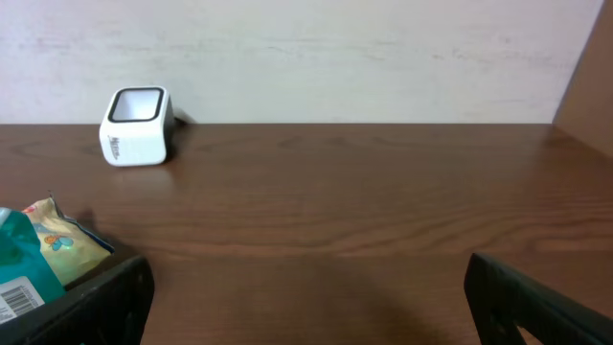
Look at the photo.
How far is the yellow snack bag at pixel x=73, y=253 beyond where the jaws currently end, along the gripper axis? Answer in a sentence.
Depth-wise, along the approach, the yellow snack bag lies in front of the fingers by 12.5 centimetres.

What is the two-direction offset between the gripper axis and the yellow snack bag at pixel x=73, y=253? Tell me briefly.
The gripper should go 18.7 centimetres left and 9.2 centimetres down.

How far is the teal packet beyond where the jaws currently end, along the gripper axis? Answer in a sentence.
Depth-wise, along the approach, the teal packet lies in front of the fingers by 6.6 centimetres.

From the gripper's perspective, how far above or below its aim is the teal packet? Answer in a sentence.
According to the wrist camera, the teal packet sits relative to the claw's center line at 6.8 centimetres down.

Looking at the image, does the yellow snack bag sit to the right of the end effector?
No

